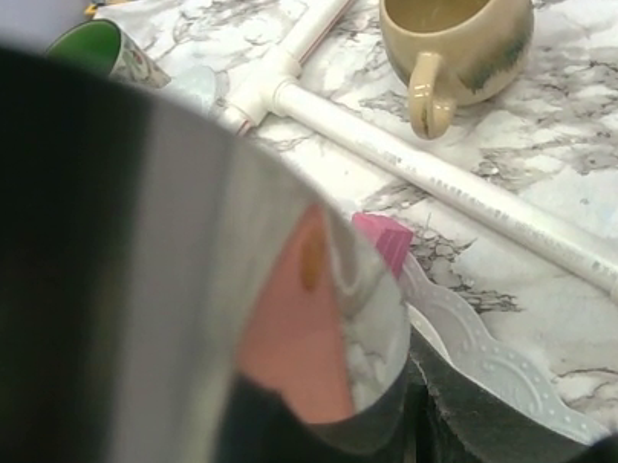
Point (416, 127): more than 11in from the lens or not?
yes
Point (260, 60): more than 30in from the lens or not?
no
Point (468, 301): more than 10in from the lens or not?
yes
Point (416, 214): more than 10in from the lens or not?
yes
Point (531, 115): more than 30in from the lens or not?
no
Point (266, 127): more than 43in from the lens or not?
no
